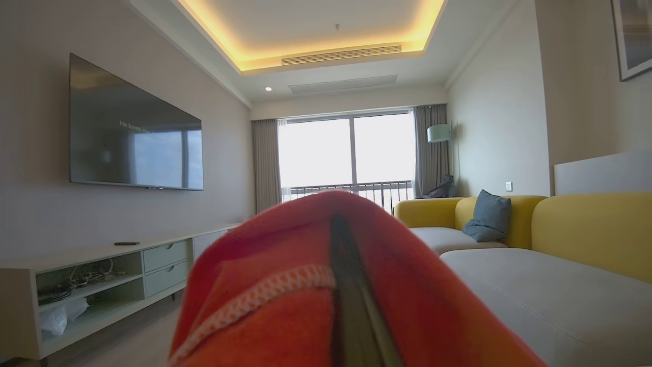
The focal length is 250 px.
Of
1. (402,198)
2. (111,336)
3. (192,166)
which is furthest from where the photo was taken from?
(402,198)

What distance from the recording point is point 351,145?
3.697 m

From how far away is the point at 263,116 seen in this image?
366.0cm

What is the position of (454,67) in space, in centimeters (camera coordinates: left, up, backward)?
(-152.9, 137.8, -297.1)

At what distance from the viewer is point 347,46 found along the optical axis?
2.872 m

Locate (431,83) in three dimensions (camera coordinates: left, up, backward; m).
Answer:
(-1.420, 1.324, -3.357)

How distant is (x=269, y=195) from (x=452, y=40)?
2784 millimetres

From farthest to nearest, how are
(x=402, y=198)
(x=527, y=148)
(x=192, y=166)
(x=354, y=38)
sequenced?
1. (x=402, y=198)
2. (x=354, y=38)
3. (x=192, y=166)
4. (x=527, y=148)

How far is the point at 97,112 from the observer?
142.1 cm

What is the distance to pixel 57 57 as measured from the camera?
4.215 feet

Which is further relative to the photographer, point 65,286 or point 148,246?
point 148,246

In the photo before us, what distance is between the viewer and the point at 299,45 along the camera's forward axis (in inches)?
111.59

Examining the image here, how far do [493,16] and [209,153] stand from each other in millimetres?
2950

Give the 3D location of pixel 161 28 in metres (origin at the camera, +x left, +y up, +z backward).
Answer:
(1.361, 1.285, -2.044)

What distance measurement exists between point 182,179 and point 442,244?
2.056 metres

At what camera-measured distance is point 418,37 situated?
8.954ft

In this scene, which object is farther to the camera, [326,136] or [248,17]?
[326,136]

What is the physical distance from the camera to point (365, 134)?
3.686m

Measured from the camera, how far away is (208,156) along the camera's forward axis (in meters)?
2.575

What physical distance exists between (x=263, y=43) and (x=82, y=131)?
2.010 m

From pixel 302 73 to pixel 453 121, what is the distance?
1.962m

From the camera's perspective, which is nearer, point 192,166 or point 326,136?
point 192,166

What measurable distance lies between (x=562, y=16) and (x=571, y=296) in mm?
2008
